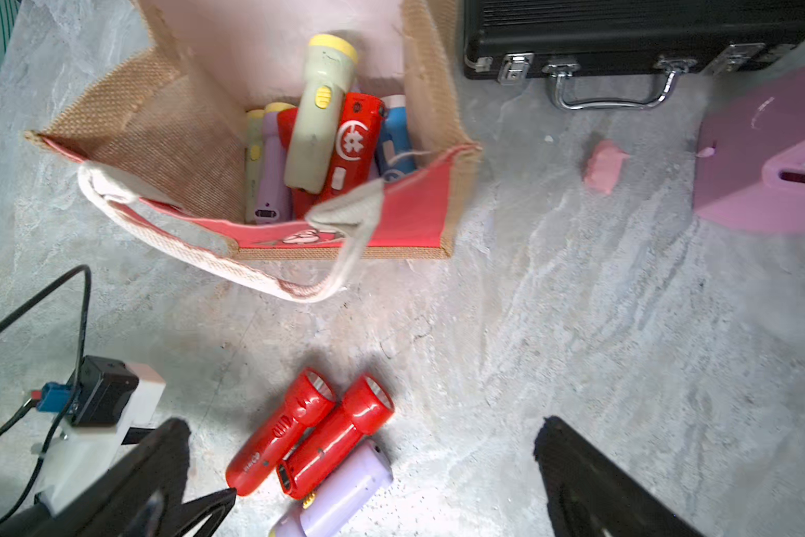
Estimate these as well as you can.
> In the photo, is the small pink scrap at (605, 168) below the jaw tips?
No.
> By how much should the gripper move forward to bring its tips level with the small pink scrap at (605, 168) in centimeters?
27.8 cm.
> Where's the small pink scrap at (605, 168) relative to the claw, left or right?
Right.
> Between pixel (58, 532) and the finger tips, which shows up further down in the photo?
Pixel (58, 532).
